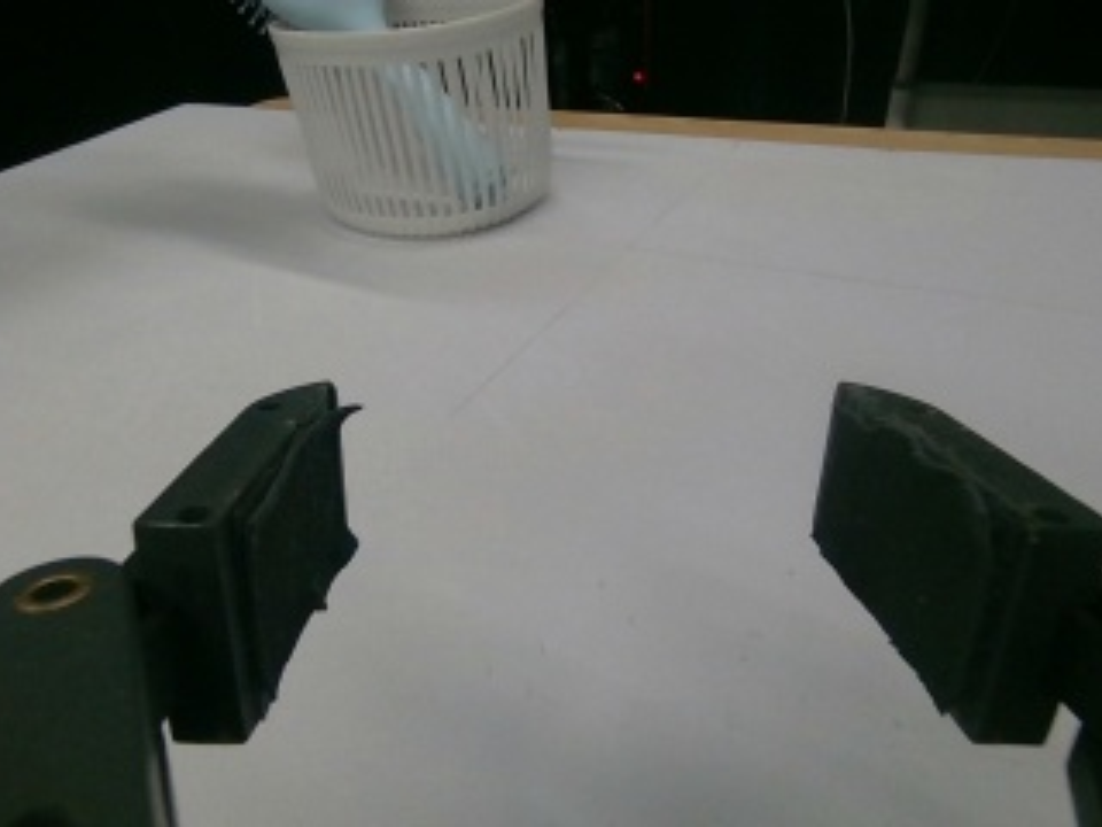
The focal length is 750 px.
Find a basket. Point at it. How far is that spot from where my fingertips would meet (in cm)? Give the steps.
Where the fingertips would meet: pixel (581, 456), depth ≈ 11.2 cm
Basket: pixel (418, 94), depth ≈ 31.4 cm
Forward = object depth − fingertip depth = 31.4 − 11.2 = 20.2 cm
Right of the fingertips ≈ -5.2 cm
Down from the fingertips ≈ -14.0 cm
Distance = √(forward² + right² + down²) = √(20.2² + (-5.2)² + (-14.0)²) = 25.1 cm
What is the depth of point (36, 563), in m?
0.211
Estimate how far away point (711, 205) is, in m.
0.358
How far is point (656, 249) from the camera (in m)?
0.326
